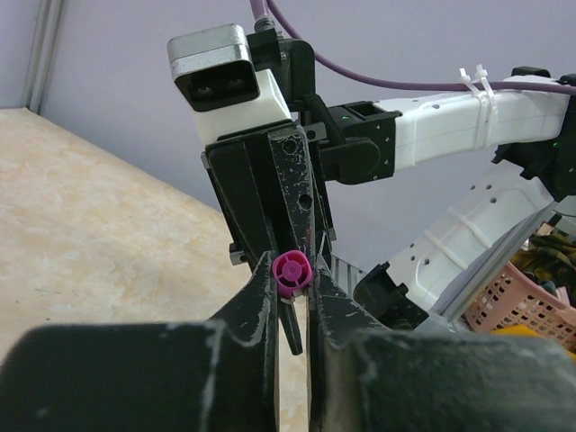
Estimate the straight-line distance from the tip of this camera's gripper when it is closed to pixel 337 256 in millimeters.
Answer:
658

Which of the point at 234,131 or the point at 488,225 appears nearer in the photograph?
the point at 234,131

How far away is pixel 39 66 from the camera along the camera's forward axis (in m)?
0.711

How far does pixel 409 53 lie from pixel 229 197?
0.569 metres

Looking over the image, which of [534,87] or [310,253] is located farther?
[534,87]

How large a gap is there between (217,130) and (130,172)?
1.799ft

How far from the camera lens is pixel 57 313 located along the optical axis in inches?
14.13

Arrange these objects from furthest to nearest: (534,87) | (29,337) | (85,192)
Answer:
(85,192), (534,87), (29,337)

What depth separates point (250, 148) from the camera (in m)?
0.210

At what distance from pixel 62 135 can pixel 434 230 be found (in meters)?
0.696

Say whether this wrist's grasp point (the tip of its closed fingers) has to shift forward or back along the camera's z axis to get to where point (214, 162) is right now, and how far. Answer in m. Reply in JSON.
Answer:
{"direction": "forward", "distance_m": 0.054}

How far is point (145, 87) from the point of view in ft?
2.341

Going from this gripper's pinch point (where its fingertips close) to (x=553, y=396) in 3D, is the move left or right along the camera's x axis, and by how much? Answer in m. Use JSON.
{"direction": "right", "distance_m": 0.022}

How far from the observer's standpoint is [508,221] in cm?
39.4

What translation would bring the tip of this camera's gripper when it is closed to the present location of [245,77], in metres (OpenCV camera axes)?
(-0.026, -0.094, 0.039)

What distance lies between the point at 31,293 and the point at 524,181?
0.539 metres

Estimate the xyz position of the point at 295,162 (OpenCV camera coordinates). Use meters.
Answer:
(0.002, -0.031, 0.204)

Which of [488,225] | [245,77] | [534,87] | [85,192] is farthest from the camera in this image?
[85,192]

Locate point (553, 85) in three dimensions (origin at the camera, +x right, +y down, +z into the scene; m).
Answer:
(0.246, -0.123, 0.329)

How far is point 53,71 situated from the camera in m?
0.729

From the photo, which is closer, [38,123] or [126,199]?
[126,199]

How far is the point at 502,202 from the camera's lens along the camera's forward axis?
0.391 metres

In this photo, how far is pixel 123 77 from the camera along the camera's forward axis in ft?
2.338

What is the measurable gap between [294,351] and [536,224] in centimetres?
69.7

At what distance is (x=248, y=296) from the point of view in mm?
97

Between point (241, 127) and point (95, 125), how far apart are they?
681 mm

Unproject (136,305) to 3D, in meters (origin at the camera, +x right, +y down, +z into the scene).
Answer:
(-0.187, 0.106, 0.417)
